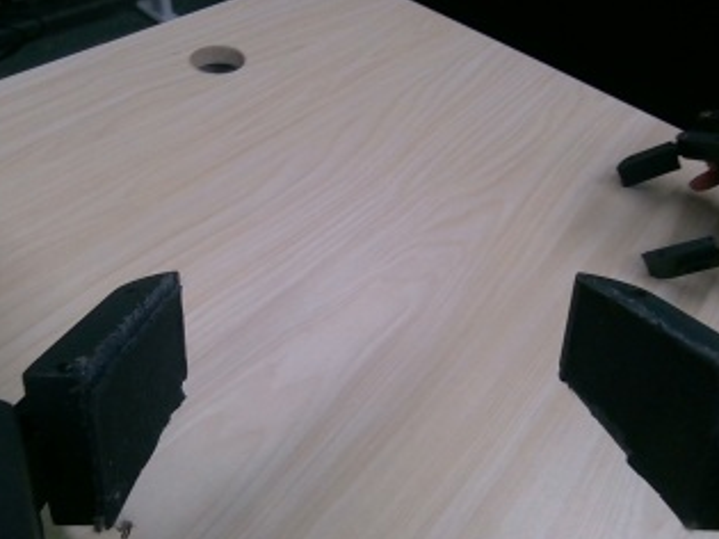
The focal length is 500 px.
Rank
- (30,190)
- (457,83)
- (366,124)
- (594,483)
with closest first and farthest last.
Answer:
(594,483) → (30,190) → (366,124) → (457,83)

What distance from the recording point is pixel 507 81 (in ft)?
1.583

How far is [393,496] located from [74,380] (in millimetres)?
206

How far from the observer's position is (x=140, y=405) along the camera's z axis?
3.03 inches

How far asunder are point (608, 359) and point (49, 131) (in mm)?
402

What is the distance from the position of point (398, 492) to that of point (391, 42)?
42.5 centimetres

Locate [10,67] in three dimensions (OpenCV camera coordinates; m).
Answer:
(-1.095, -0.634, 1.482)

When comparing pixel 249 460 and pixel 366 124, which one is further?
pixel 366 124

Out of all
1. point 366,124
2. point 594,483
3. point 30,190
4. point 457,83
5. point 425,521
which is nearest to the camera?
point 425,521

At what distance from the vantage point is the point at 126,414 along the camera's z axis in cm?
7.2

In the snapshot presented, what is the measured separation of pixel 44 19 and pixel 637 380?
2151 millimetres

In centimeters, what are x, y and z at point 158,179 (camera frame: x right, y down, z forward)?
(-14.2, -6.4, 34.1)

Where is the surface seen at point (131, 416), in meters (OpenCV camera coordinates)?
(-0.035, 0.023, 0.074)

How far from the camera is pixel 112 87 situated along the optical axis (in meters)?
0.398

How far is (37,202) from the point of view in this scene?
0.314 m

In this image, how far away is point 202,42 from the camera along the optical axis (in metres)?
0.457

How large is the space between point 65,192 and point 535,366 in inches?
12.58

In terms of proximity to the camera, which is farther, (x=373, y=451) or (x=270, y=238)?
(x=270, y=238)

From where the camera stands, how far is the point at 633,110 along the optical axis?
0.479 metres

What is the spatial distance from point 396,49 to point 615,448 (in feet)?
1.302

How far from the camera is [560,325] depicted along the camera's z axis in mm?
312

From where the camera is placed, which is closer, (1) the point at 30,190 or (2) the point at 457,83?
(1) the point at 30,190

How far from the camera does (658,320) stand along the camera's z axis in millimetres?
79
